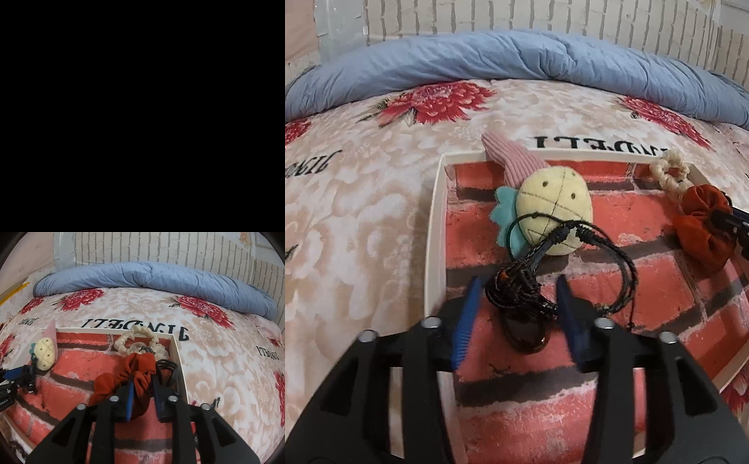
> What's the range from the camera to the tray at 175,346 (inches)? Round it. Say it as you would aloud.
seven inches
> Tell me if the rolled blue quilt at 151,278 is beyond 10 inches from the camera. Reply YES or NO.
YES
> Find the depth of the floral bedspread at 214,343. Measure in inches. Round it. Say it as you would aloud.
nine inches
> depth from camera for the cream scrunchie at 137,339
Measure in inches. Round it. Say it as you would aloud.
eight inches
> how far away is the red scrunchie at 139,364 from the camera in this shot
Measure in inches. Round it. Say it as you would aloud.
five inches
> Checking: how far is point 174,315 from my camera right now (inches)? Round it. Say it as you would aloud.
twelve inches
